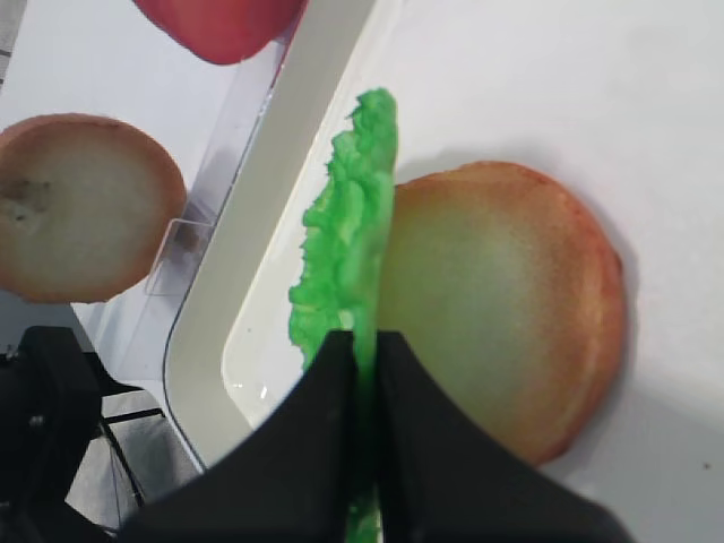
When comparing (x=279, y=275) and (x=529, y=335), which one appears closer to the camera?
(x=529, y=335)

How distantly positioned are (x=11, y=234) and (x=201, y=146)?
103 mm

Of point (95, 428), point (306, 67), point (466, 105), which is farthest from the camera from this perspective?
point (95, 428)

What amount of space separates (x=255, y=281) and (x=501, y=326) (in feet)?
0.451

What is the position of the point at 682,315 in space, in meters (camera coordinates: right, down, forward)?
(0.078, 0.015, 0.138)

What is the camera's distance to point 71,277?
0.870 ft

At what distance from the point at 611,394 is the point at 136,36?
1.196 ft

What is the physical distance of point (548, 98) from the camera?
0.170m

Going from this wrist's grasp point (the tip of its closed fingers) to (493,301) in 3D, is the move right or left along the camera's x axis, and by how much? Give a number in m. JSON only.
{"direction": "right", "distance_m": 0.037}

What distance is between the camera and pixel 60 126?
0.237 meters

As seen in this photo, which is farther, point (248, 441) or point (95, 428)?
point (95, 428)

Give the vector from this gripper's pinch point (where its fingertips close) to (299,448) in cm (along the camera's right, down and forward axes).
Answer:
(-0.8, 0.1, -4.9)

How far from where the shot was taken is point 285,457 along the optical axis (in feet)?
0.233

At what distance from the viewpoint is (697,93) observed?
0.143m

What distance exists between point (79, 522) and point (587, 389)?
0.387m

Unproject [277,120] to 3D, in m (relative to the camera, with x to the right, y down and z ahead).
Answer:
(-0.037, -0.056, 0.231)

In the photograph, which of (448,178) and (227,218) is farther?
(227,218)

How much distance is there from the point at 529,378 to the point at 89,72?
16.09 inches

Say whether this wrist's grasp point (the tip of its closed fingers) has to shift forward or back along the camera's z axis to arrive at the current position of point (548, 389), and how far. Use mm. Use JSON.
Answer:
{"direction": "forward", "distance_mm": 20}

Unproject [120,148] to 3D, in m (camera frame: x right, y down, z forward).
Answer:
(-0.112, -0.048, 0.255)

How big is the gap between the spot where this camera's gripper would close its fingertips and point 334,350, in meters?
0.018

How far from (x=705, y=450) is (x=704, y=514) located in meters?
0.015

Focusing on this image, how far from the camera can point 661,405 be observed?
0.138m

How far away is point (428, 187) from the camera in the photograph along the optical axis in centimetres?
17.6

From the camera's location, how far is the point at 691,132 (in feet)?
0.468

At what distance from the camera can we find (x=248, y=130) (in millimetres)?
277

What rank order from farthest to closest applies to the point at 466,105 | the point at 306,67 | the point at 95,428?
the point at 95,428 > the point at 306,67 > the point at 466,105
